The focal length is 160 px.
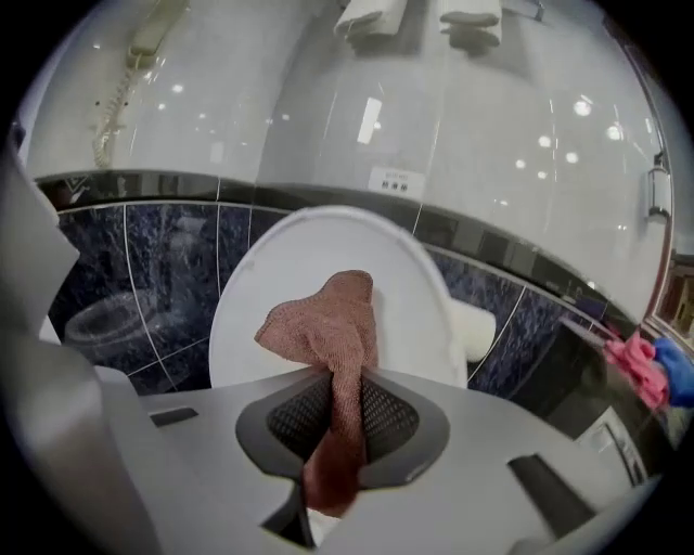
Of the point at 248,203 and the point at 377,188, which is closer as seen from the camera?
the point at 377,188

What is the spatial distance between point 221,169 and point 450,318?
53.4 cm

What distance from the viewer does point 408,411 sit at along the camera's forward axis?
0.056m

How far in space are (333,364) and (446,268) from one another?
254 mm

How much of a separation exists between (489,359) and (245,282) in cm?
43.9

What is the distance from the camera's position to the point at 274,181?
37.3 cm

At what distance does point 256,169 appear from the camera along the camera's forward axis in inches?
15.20

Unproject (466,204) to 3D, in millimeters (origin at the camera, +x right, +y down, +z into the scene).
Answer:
(194, -126, 221)

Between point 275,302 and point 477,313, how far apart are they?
0.278 metres

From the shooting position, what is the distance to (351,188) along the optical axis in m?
0.296

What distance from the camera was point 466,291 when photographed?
250mm

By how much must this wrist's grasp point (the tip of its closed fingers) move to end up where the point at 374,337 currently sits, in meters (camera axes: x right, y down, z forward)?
(0.025, -0.013, 0.004)

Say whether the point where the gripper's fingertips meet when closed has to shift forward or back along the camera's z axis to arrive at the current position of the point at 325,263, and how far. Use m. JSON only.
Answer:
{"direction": "forward", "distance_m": 0.032}

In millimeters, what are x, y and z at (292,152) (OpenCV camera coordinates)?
(-138, -317, 331)

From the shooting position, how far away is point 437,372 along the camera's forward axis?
0.331ft

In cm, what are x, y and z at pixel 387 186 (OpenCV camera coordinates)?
(7.1, -17.0, 26.9)

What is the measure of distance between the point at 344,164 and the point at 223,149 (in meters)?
0.314

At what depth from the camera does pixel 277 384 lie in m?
0.068

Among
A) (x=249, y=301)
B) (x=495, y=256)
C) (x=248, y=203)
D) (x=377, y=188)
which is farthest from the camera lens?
(x=248, y=203)

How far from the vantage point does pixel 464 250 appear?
238 millimetres

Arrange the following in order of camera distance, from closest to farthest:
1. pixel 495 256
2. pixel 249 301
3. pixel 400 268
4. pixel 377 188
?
1. pixel 400 268
2. pixel 249 301
3. pixel 495 256
4. pixel 377 188

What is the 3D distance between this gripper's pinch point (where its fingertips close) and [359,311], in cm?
3.5

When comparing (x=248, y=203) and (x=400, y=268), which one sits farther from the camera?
(x=248, y=203)

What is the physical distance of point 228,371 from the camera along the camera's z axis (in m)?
0.193

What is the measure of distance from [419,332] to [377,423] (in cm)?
6.5

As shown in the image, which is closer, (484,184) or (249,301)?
(249,301)

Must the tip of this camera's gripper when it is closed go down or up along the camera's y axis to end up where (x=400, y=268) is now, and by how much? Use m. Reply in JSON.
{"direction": "up", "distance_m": 0.062}
